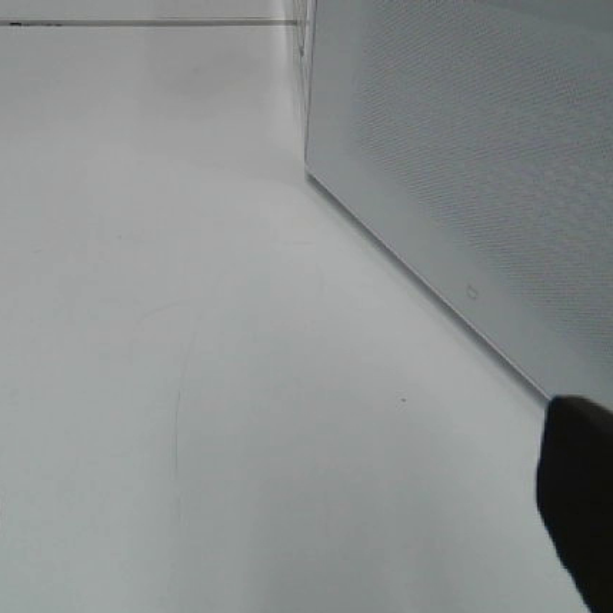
To face the microwave oven @ (527, 187) head-on, the hand should translate 0.131 m right and 0.006 m up.
The along-axis distance from the fingertips to the microwave oven @ (527, 187) works out to 0.244 m.
